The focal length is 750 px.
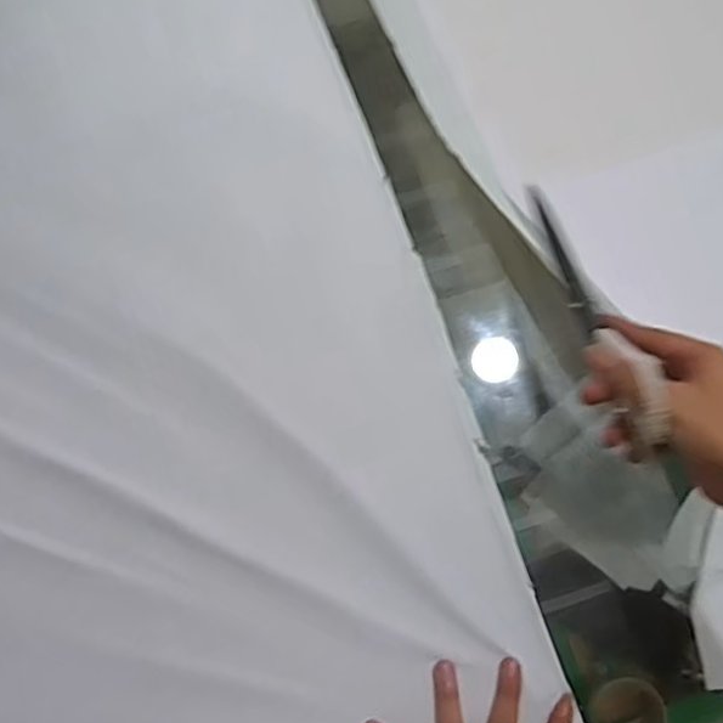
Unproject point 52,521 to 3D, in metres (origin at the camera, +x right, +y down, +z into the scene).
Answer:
(-0.244, 0.127, 0.591)

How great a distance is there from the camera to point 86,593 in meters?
0.585

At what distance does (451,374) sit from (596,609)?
44.7 centimetres

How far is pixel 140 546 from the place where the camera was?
59.6 cm

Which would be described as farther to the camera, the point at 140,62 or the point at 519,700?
the point at 140,62

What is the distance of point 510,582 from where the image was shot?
57.7 centimetres

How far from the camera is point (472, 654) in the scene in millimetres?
564

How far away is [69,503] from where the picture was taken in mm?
595

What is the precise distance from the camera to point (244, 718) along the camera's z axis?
0.574 m

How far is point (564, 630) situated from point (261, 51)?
2.386 feet

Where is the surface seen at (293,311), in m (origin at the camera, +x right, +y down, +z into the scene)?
(-0.060, -0.044, 0.655)

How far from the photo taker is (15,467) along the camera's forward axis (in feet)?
1.951

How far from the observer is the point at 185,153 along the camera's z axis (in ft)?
2.327

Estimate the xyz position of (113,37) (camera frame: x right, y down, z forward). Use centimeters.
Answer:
(-24.5, -32.0, 74.1)

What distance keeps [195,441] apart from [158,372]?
66mm

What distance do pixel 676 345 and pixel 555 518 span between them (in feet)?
1.451

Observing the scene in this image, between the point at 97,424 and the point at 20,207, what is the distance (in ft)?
0.728

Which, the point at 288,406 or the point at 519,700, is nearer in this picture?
the point at 519,700

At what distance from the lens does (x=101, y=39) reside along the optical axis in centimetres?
74.0

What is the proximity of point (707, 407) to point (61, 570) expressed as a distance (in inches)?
19.21

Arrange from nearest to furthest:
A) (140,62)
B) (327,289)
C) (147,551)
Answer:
(147,551) → (327,289) → (140,62)

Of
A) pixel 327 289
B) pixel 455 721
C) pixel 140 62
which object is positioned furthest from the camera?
pixel 140 62

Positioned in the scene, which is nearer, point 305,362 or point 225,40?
point 305,362
